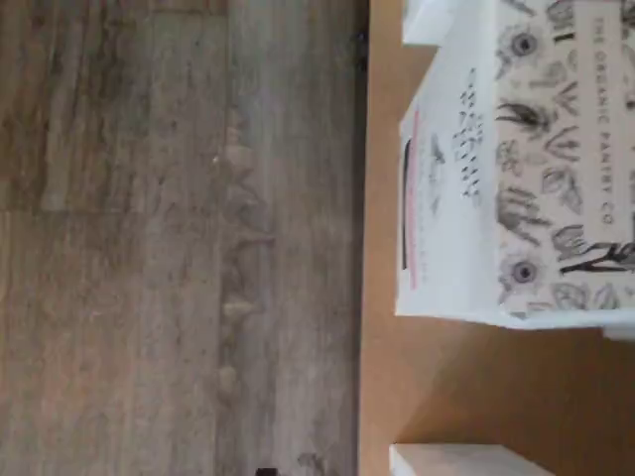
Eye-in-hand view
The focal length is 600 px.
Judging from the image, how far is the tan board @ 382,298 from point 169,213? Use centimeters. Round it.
Around 17 centimeters, point to point.
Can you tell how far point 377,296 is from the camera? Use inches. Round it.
Close to 14 inches.
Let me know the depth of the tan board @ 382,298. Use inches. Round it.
14 inches, roughly.
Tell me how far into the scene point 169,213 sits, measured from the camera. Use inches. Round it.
That's 17 inches.
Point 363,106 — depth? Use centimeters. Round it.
It's about 45 centimeters away.
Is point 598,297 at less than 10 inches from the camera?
yep
